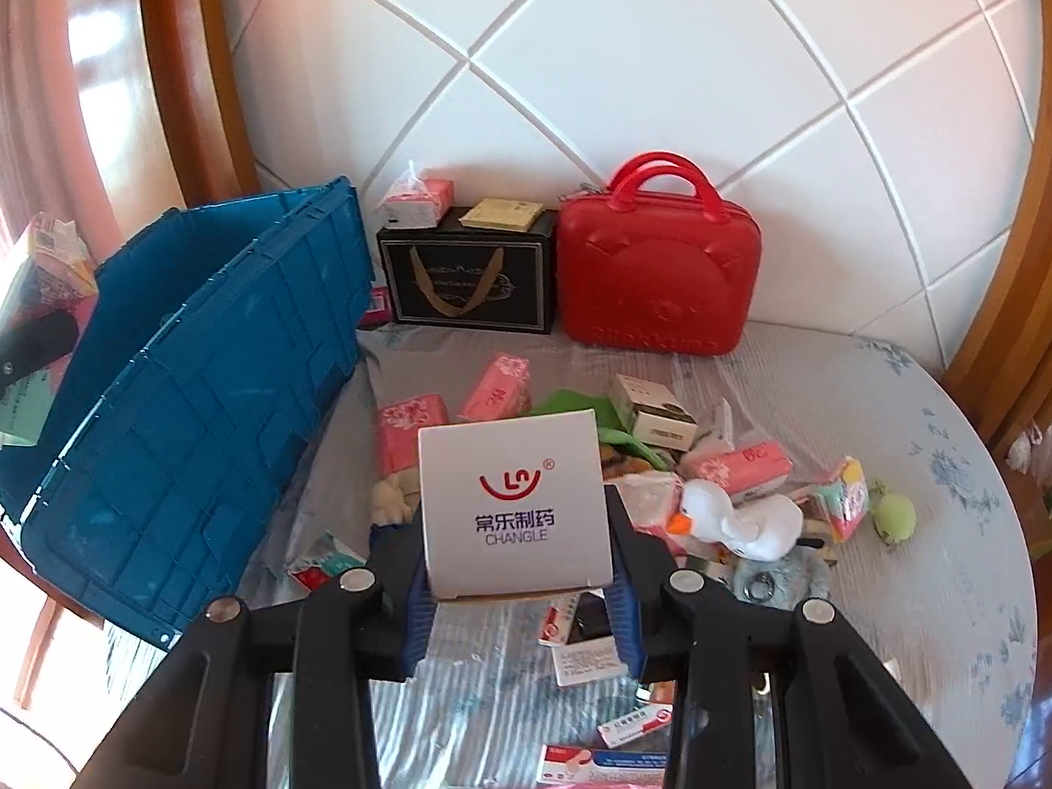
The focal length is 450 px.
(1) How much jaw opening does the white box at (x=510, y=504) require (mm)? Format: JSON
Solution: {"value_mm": 36}
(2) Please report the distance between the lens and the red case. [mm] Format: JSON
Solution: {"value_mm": 593}
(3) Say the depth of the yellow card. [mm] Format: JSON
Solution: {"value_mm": 676}
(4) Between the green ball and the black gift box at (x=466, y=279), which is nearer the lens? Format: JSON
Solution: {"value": "green ball"}
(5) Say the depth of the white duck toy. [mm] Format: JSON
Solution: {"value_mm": 336}
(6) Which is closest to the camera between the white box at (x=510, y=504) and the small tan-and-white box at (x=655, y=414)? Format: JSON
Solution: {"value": "white box"}
